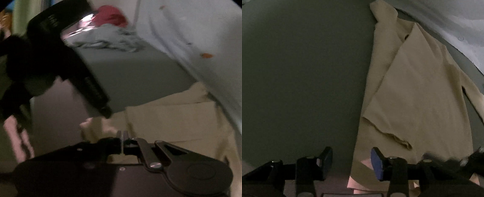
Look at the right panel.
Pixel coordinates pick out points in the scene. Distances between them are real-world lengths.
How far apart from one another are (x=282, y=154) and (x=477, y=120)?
45.6 cm

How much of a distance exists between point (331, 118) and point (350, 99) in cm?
4.1

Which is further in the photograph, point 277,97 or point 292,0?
point 292,0

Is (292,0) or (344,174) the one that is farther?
(292,0)

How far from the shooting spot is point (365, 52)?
0.285 m

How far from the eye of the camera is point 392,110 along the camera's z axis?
23.6 centimetres

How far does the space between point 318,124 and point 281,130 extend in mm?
46

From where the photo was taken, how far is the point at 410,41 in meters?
0.369

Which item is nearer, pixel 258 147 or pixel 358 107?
pixel 258 147

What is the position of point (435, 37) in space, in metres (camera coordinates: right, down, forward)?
(0.275, -0.232, 0.512)

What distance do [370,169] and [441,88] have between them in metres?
0.252

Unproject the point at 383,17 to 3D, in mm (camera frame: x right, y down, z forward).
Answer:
(56, -216, 377)

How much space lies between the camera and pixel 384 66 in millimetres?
280

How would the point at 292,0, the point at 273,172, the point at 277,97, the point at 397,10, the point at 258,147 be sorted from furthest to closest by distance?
1. the point at 397,10
2. the point at 292,0
3. the point at 277,97
4. the point at 258,147
5. the point at 273,172

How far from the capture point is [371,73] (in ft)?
0.851

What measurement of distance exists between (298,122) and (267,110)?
4.3cm

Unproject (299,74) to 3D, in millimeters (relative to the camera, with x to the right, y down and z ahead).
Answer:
(-91, -36, 209)

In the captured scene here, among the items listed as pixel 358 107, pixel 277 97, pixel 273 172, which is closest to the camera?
pixel 273 172

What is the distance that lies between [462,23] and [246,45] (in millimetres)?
669

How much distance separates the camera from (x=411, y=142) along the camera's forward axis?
21.7cm

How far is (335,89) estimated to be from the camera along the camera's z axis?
220 mm

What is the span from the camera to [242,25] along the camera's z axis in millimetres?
216

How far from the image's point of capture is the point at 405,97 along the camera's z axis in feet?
0.855
